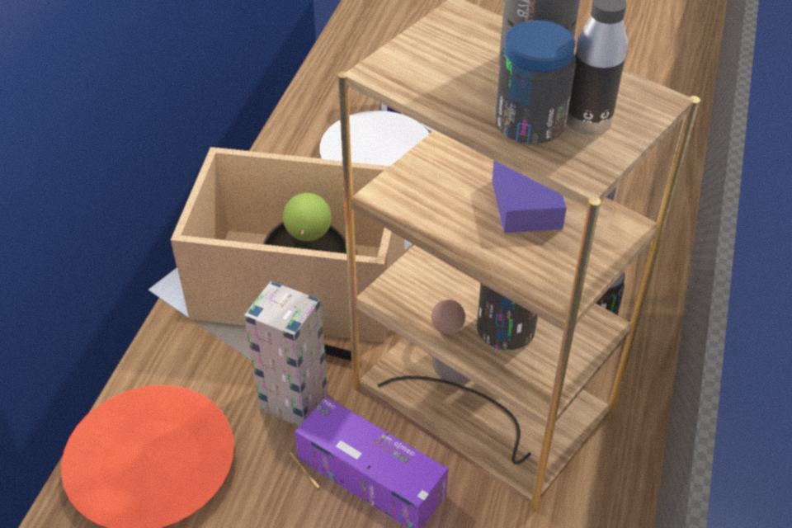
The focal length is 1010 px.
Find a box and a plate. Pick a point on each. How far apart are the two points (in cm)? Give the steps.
Box: pixel (287, 352), depth ≈ 128.2 cm
Plate: pixel (147, 457), depth ≈ 136.0 cm
Difference in the image plane ≈ 24.6 cm
Depth difference = 136.0 − 128.2 = 7.8 cm
Straight-line distance = √(difference in the image plane² + depth difference²) = √(24.6² + 7.8²) = 25.8 cm
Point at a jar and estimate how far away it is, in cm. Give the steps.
Pixel: (535, 82)
Edge pixels: (530, 144), (541, 21)
Apparent size = √((541 − 530)² + (144 − 21)²) = 123 px
Real size ≈ 11.4 cm
Depth = focal length × real size ÷ apparent size = 1010 × 11.4 ÷ 123 = 93.6 cm
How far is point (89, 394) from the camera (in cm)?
208.6
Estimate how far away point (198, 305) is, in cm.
150.4
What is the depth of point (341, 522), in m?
1.299
